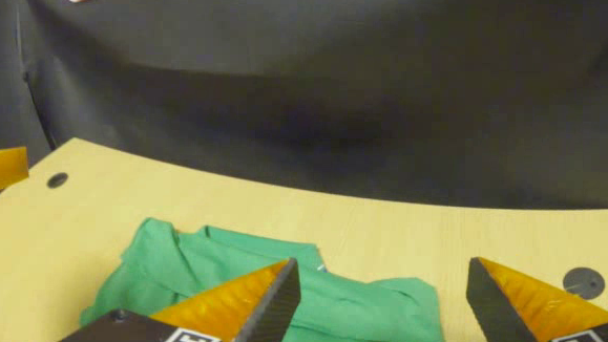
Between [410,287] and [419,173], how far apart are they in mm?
205

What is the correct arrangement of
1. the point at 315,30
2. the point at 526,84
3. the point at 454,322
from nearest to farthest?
the point at 454,322
the point at 526,84
the point at 315,30

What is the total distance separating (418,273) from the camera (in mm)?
333

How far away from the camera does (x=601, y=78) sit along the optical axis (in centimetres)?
27.0

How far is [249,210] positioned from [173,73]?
280 mm

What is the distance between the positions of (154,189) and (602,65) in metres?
0.618

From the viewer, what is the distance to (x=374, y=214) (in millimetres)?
424

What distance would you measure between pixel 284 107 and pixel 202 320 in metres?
0.406

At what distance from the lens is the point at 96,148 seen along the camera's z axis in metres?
0.633

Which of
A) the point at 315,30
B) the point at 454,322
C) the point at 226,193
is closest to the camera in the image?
the point at 454,322

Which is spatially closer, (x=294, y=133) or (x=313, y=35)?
(x=313, y=35)

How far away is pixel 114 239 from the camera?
1.268 ft

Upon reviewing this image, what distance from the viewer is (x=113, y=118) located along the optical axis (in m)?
0.655

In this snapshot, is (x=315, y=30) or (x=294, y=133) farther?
(x=294, y=133)

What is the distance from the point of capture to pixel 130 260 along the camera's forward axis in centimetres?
34.5

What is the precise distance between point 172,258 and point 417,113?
0.343 m

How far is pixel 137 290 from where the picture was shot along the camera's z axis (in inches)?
12.03

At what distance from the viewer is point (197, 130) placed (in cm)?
57.2

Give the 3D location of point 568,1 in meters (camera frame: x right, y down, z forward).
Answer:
(0.265, -0.200, 0.238)

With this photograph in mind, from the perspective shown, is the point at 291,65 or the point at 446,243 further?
the point at 291,65

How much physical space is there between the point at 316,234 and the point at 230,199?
138 mm

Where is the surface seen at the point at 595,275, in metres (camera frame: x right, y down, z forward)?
(0.310, 0.144, 0.264)

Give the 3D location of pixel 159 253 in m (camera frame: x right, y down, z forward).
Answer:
(-0.165, 0.104, 0.350)
